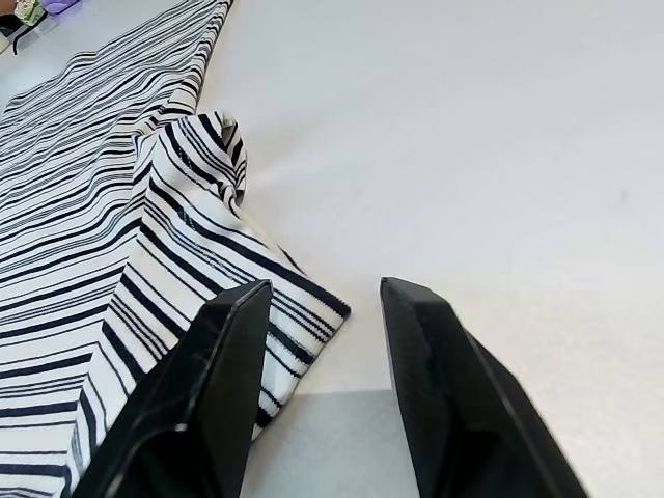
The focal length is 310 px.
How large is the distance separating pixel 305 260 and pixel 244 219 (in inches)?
1.37

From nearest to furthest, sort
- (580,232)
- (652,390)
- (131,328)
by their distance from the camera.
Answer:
(652,390) < (580,232) < (131,328)

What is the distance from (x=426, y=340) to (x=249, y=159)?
12.9 centimetres

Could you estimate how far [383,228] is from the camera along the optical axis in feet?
0.378

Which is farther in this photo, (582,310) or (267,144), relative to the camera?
(267,144)

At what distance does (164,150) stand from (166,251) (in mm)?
54

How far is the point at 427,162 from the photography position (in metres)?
0.122

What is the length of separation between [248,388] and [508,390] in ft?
0.190

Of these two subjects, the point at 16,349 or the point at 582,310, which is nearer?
the point at 582,310

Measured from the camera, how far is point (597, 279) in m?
0.088

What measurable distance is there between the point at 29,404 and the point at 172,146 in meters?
0.128

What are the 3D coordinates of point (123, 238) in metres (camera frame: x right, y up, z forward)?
(-0.101, 0.014, 0.154)

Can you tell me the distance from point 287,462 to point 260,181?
11.3 centimetres

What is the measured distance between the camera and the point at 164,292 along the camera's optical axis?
0.129m

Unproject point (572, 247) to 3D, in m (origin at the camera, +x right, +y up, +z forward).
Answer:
(0.072, 0.006, 0.094)

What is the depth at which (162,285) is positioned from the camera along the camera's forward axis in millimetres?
131

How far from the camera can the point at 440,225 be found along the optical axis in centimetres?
10.9

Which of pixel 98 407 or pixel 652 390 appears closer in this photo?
pixel 652 390

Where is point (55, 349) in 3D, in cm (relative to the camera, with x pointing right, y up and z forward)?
(-12.2, -3.6, 13.9)

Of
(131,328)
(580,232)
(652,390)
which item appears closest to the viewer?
(652,390)

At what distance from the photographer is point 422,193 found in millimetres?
116

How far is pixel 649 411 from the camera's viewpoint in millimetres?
73

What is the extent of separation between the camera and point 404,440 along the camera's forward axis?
0.280 ft
